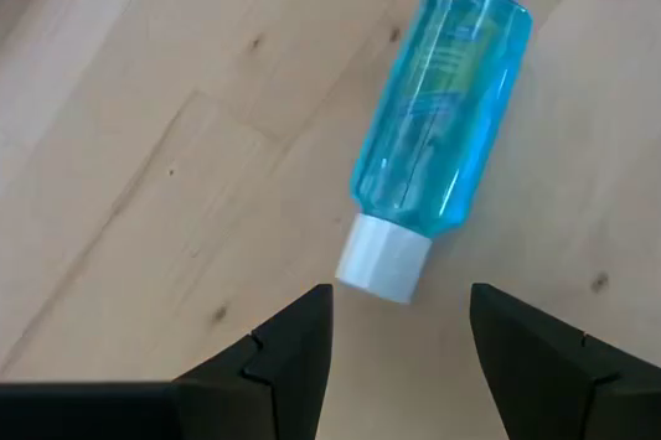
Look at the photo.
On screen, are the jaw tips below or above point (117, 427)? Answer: The jaw tips appear above point (117, 427) in the picture.
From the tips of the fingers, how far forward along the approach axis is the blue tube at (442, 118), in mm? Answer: 13 mm in the pointing direction.
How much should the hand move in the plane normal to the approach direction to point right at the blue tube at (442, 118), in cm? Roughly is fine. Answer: The gripper should go 1 cm to the right and 5 cm up.
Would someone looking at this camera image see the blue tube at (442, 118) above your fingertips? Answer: Yes.
